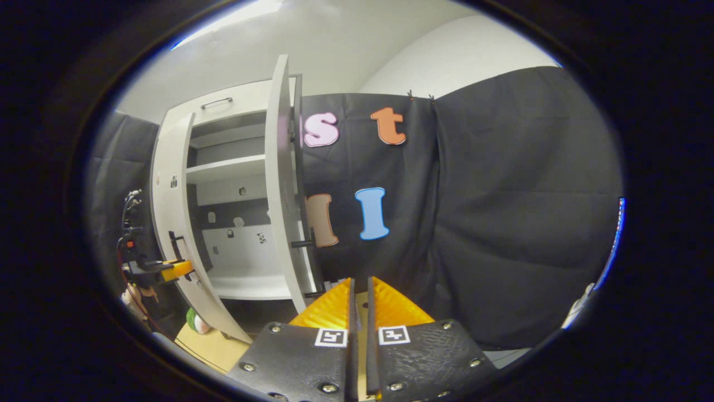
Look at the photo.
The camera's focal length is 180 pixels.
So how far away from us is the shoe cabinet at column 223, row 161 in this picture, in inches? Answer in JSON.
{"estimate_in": 13.7}

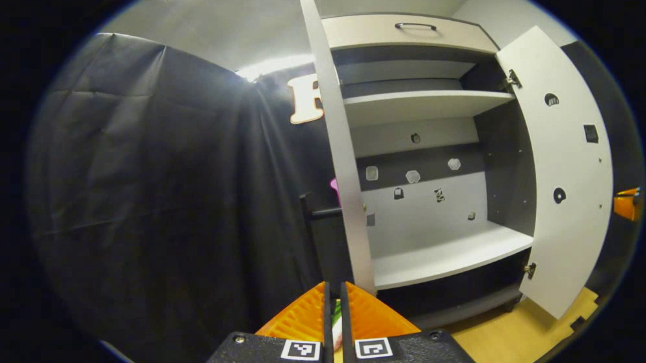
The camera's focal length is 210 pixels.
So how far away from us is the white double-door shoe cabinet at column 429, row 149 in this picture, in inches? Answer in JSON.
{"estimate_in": 14.7}

